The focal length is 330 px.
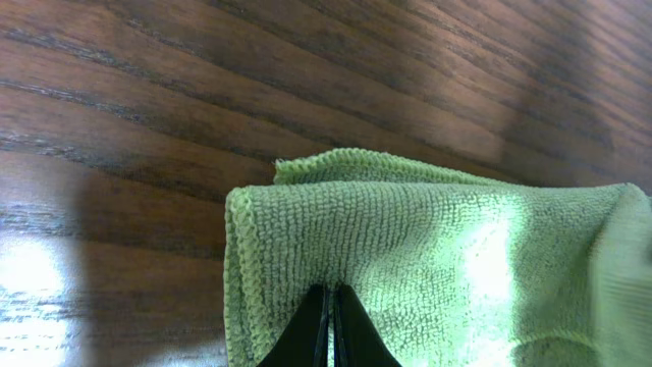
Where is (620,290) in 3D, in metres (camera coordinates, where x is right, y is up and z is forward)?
(0.121, -0.044, 0.135)

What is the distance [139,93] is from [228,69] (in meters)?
0.021

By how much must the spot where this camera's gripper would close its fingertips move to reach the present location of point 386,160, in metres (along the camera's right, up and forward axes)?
(0.019, 0.041, 0.005)

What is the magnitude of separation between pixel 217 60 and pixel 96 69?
2.6 centimetres

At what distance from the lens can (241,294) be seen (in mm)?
86

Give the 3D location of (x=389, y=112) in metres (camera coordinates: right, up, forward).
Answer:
(0.019, 0.022, 0.102)

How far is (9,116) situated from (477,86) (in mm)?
128

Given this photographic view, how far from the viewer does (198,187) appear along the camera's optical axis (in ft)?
0.269

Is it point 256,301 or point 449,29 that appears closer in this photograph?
point 256,301

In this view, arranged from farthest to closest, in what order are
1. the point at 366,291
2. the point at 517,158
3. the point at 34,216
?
the point at 517,158
the point at 366,291
the point at 34,216

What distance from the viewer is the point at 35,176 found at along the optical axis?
6.9 cm

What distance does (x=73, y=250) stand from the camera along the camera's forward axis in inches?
2.88

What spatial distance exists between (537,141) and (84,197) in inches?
5.97

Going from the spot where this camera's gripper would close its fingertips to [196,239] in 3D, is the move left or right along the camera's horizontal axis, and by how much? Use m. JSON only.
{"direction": "left", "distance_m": 0.032}

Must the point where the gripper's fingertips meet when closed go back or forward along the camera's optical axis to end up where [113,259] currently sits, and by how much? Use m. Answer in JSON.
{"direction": "back", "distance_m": 0.019}

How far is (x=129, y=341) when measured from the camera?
8.0 centimetres

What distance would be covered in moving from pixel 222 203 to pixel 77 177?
0.031 metres

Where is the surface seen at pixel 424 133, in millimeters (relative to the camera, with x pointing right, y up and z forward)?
(31, 17, 108)

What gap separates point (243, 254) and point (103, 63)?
0.174 ft

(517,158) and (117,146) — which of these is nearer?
(117,146)

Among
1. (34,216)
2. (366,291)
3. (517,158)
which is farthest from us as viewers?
(517,158)

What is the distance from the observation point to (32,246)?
7.0cm

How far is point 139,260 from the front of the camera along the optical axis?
0.259 feet

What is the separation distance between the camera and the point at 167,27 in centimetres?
7.5

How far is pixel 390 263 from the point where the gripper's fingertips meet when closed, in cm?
2.2

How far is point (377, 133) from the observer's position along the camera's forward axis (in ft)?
0.332

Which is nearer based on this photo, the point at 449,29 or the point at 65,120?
the point at 65,120
